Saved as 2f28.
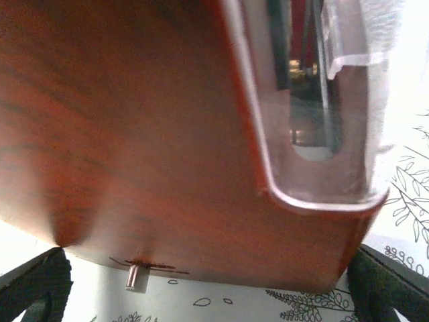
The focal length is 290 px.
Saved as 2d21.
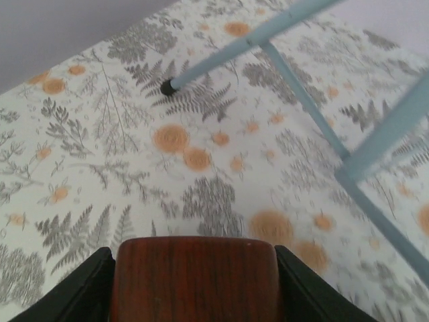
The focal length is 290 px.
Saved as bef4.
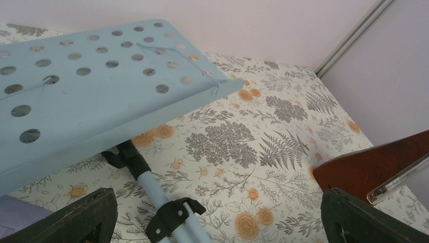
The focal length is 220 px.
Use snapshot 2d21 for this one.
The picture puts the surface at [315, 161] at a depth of 33.2 centimeters.
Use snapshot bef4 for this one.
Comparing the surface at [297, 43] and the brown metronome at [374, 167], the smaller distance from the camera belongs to the brown metronome at [374, 167].
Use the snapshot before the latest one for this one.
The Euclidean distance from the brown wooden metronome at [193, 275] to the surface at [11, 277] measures 24.1 centimeters.
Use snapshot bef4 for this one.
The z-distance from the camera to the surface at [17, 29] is 40.1 centimeters.
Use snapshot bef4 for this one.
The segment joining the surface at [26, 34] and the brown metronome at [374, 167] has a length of 66.3 centimeters.
